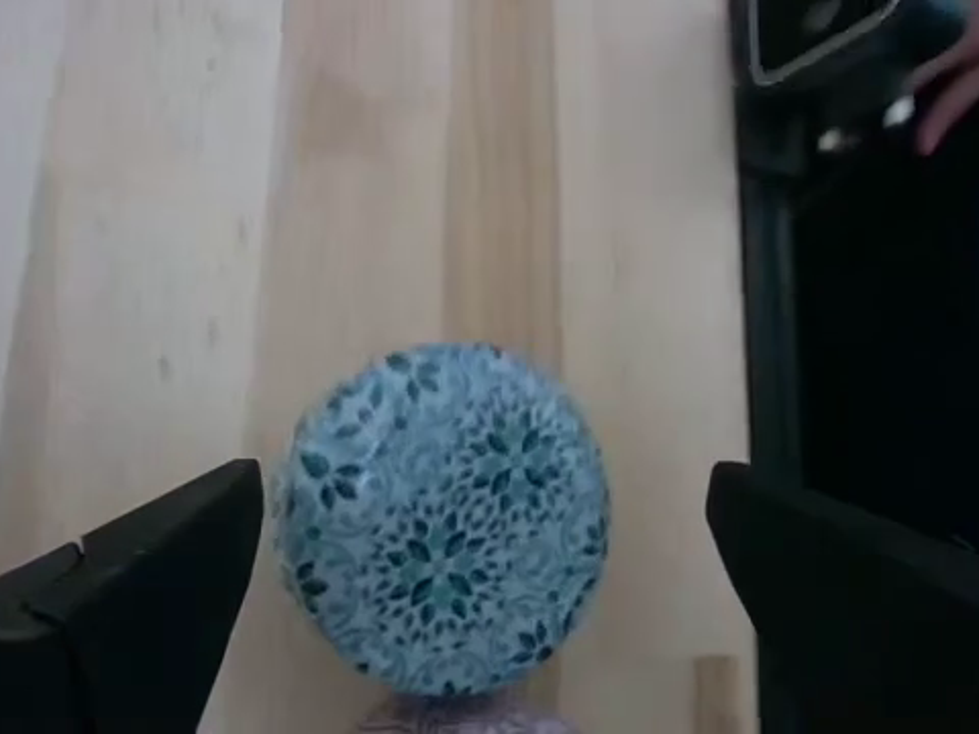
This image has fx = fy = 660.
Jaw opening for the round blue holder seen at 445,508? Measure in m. 0.058
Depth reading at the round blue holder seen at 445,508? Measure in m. 0.109
